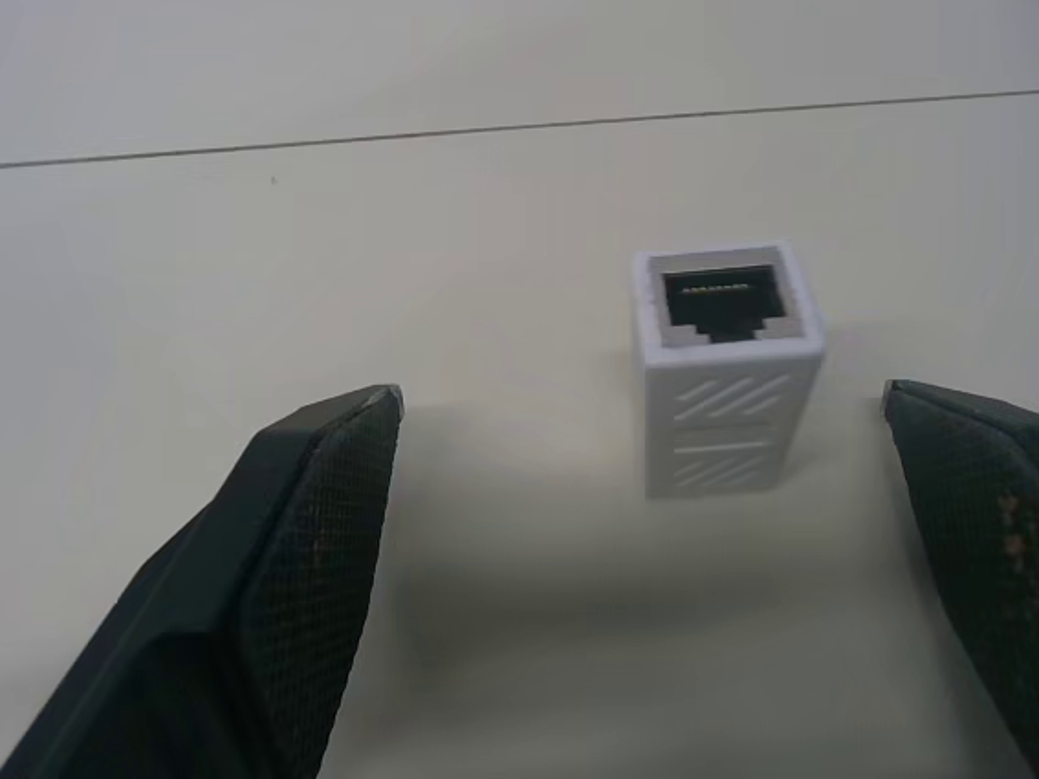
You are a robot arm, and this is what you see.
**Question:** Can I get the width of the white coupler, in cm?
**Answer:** 2.1 cm

